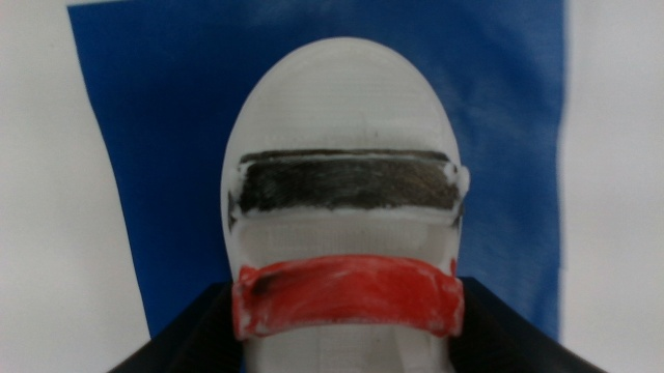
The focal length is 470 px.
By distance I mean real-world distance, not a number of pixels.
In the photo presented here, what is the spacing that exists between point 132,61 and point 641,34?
0.141 m

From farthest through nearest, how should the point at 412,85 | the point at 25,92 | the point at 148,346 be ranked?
the point at 25,92 → the point at 412,85 → the point at 148,346

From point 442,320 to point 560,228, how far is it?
0.255 feet

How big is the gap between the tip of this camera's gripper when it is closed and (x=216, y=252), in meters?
0.050

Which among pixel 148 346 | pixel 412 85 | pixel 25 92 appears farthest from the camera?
pixel 25 92

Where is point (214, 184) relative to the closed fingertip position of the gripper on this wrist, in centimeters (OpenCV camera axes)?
(-4.0, -3.3, 2.1)

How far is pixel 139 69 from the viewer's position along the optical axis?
0.429 feet

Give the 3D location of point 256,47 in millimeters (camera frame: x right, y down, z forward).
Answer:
(-19, -39, 130)

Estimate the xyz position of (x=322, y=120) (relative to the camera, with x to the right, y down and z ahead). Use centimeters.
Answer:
(-0.1, -1.4, 9.5)

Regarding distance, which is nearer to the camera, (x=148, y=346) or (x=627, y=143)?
(x=148, y=346)

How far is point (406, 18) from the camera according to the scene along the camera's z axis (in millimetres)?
129

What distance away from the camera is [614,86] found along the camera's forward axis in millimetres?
133

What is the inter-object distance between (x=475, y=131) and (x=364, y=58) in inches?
1.93

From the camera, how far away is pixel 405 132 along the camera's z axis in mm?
97

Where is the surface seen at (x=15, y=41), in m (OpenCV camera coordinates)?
(-0.086, -0.041, 0.130)

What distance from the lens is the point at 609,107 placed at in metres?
0.134

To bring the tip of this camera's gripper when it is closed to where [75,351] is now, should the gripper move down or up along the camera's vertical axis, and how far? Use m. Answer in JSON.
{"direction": "down", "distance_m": 0.022}

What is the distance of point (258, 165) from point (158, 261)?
76 millimetres

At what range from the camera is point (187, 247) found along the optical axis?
14.5 centimetres

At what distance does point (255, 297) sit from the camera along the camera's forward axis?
85mm

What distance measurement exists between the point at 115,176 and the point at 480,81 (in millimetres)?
110

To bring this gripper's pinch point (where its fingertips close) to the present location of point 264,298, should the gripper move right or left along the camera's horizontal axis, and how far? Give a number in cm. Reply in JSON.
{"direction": "left", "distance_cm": 1.8}

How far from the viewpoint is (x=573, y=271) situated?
0.486ft

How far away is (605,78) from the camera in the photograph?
0.435 ft

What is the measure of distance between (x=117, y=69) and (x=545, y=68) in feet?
0.392

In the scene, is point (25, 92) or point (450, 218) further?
point (25, 92)

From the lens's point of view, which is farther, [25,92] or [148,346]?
[25,92]
